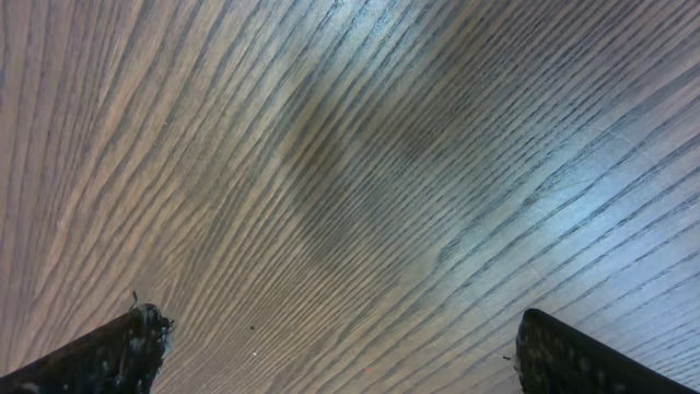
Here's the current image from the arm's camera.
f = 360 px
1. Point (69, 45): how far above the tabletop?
roughly 0.0 cm
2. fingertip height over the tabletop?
roughly 7.3 cm
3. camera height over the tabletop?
roughly 14.0 cm
